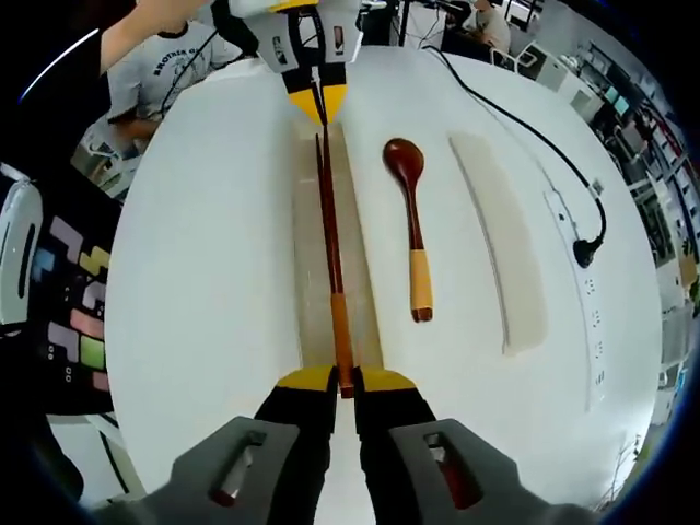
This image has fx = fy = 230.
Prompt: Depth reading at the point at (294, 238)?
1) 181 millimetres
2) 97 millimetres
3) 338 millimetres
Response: 1

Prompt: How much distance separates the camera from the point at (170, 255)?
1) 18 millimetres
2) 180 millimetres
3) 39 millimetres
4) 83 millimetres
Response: 2

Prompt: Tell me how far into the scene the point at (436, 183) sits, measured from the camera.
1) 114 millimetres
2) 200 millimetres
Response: 2

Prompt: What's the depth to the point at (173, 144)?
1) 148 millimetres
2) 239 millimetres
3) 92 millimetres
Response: 2

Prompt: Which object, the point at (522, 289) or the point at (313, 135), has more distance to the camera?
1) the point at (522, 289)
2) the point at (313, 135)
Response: 2

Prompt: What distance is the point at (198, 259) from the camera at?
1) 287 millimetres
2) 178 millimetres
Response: 2

